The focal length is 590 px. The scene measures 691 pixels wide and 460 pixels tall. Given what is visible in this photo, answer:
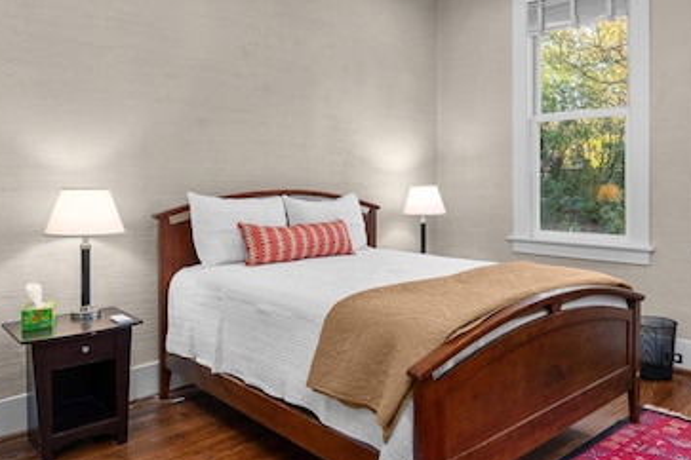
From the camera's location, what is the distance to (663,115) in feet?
11.9

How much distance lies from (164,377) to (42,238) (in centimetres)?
100

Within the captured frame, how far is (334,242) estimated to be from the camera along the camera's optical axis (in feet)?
12.1

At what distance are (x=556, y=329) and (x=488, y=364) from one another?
47cm

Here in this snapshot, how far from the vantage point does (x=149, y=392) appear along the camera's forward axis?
3.63 metres

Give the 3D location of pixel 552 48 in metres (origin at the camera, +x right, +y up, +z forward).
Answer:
(1.61, 1.41, 4.34)

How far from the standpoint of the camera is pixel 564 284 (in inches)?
97.8

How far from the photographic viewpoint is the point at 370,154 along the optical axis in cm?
465

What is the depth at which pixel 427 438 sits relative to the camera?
1921 mm

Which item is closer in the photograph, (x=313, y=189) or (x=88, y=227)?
(x=88, y=227)

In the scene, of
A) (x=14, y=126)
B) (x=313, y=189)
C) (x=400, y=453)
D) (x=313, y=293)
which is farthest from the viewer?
(x=313, y=189)

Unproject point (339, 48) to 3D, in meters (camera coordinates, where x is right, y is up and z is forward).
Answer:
(-0.03, 1.36, 4.38)

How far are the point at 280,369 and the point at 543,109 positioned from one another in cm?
301

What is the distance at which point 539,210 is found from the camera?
4508mm

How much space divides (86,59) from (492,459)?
9.14 feet

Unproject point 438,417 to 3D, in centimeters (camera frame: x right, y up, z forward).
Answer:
(31, -60, 196)

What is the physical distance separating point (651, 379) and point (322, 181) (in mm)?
2549

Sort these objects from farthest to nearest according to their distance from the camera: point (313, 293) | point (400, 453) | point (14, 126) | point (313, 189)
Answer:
point (313, 189)
point (14, 126)
point (313, 293)
point (400, 453)

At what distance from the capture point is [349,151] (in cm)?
451

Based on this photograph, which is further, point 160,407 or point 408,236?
point 408,236

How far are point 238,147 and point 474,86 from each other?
6.81 ft

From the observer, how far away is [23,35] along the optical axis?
10.2 ft

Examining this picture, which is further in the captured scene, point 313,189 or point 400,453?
point 313,189
